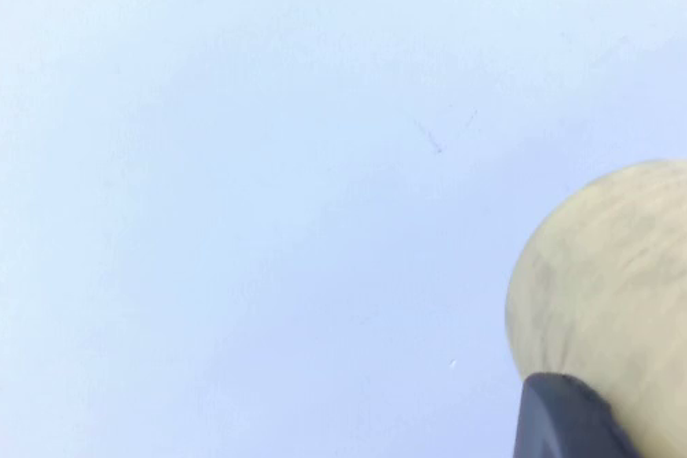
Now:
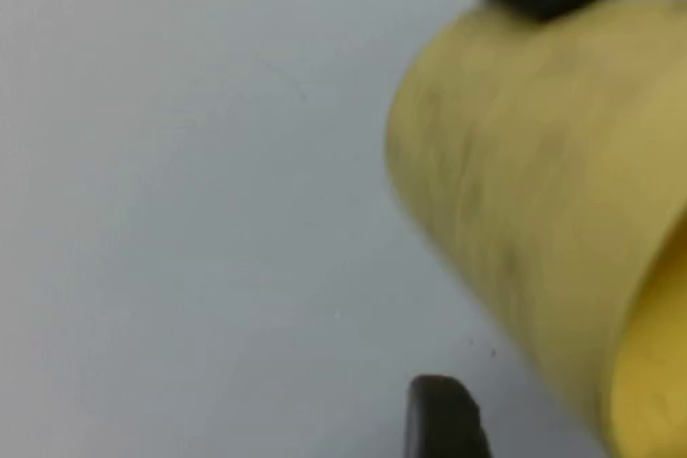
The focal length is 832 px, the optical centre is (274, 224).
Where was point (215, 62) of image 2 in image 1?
[368, 99]
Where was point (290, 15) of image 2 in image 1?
[444, 58]
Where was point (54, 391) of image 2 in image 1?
[189, 403]
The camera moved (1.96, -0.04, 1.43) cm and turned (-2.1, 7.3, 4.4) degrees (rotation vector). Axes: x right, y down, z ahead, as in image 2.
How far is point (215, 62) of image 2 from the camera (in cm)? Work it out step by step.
In image 1: (368, 99)
Lens distortion: small
With the camera's turn undone = (368, 99) rotated by (2.1, -7.3, -4.4) degrees = (251, 66)
Parallax in x = 251 - 215 = 36 px
Pixels from centre = 251 - 274 = -23 px
Depth = (focal length * move right - pixels from centre * move ahead) / parallax = (832 * 1.96 - (-23) * 1.43) / 36 = (1630.72 - (-32.89)) / 36 = 1663.61 / 36 = 46.2 cm
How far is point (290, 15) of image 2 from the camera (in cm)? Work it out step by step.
In image 1: (444, 58)
Lens distortion: small
With the camera's turn undone = (444, 58) rotated by (2.1, -7.3, -4.4) degrees = (323, 21)
Parallax in x = 323 - 290 = 33 px
Pixels from centre = 323 - 274 = 49 px
Depth = (focal length * move right - pixels from centre * move ahead) / parallax = (832 * 1.96 - 49 * 1.43) / 33 = (1630.72 - 70.07) / 33 = 1560.65 / 33 = 47.3 cm
